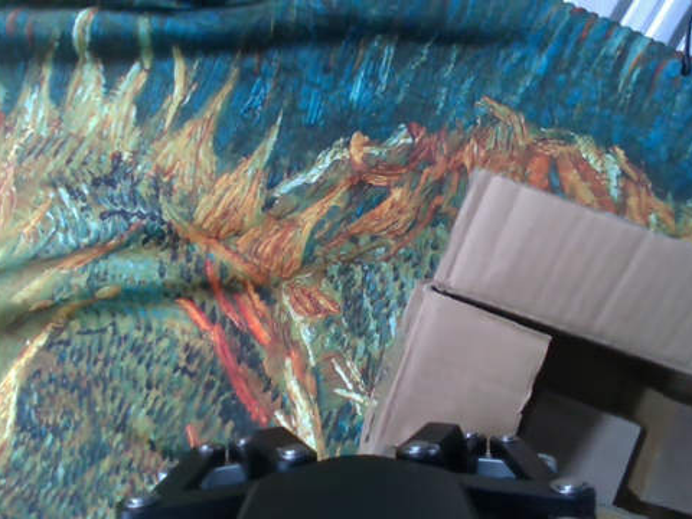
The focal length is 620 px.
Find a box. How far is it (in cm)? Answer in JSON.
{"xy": [547, 260], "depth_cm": 25.6}
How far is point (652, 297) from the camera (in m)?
0.252
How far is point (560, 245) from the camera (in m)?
0.253
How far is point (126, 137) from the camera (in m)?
0.419
